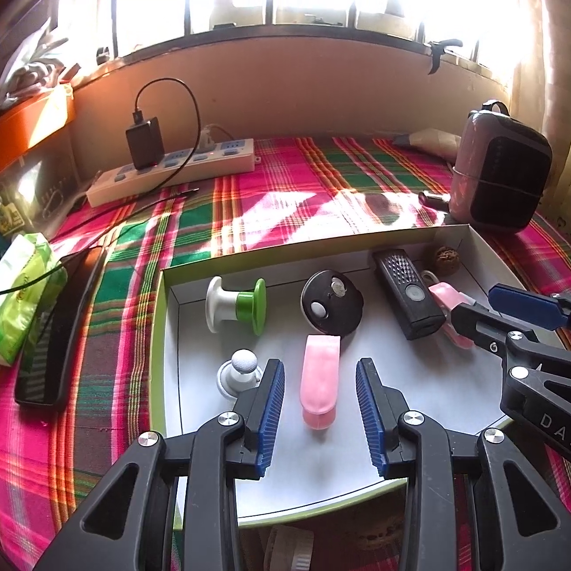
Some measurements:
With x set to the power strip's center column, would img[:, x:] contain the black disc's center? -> Yes
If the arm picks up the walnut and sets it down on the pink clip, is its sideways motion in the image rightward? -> No
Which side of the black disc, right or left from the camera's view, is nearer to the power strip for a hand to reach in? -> Left
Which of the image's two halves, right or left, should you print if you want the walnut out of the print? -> Left
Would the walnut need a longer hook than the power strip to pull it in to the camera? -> No
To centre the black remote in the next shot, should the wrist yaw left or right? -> Right
